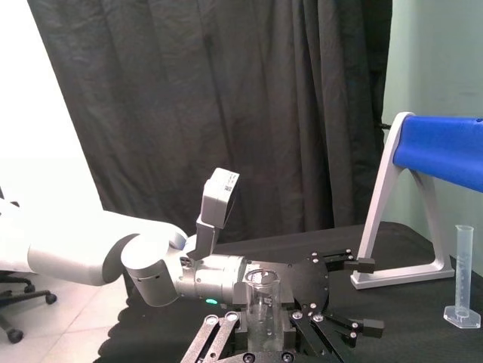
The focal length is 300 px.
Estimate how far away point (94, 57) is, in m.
1.166
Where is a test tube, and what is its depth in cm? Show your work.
Location: (460, 315)
Edge pixels: (462, 225), (462, 327)
Size in the image = 327 - 225 = 102 px
Real size ≈ 13.6 cm
Distance = focal length · real size / size in the image = 300 · 13.6 / 102 = 40.0 cm
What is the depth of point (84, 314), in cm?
177.9
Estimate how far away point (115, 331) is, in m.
0.473
